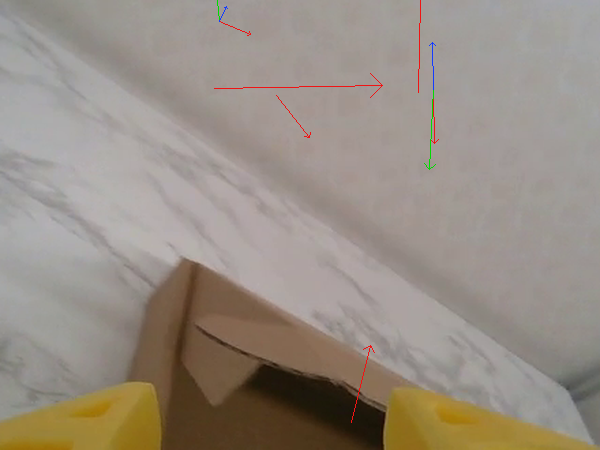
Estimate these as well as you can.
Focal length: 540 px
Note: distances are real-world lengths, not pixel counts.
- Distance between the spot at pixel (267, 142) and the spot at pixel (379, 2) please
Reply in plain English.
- The distance is about 18.8 cm.
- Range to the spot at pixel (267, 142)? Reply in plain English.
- Close to 61.5 cm.
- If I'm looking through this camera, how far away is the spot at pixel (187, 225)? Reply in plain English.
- The camera is 45.7 cm from the spot at pixel (187, 225).
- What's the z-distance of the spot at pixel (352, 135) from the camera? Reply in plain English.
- I'd say 61.3 cm.
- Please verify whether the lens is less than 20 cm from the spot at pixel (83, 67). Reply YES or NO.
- NO
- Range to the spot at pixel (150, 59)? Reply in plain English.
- 55.1 cm or so.
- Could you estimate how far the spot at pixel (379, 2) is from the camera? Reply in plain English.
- That's 52.3 cm.
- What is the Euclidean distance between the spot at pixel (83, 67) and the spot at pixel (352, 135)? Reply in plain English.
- Somewhere around 29.2 cm.
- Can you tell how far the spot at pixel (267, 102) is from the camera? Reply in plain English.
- About 58.5 cm.
